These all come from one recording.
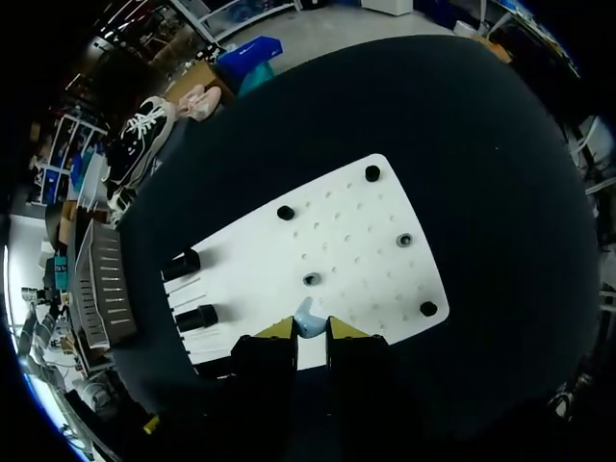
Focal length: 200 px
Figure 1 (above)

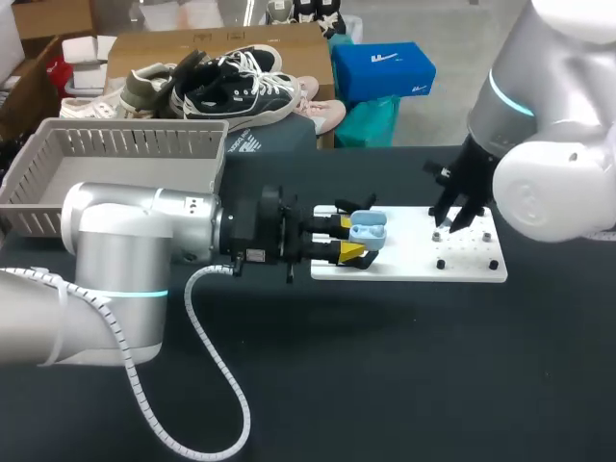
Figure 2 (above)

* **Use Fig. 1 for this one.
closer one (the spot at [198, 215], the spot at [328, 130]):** the spot at [328, 130]
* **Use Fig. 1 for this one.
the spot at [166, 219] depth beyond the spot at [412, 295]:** 0.087 meters
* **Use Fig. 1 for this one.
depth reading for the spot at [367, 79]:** 0.177 meters
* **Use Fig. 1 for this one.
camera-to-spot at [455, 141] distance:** 0.149 meters
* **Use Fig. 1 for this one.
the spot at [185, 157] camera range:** 0.236 meters
